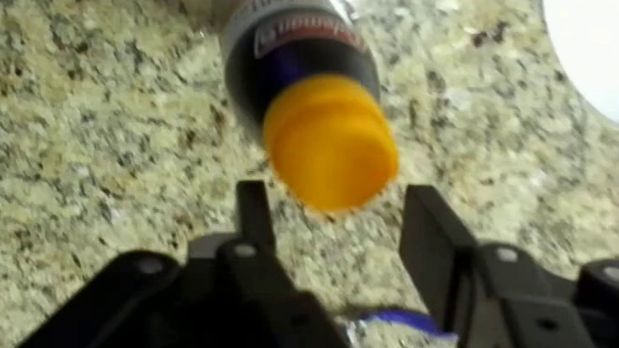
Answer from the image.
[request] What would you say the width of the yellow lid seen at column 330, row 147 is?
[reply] 33 millimetres.
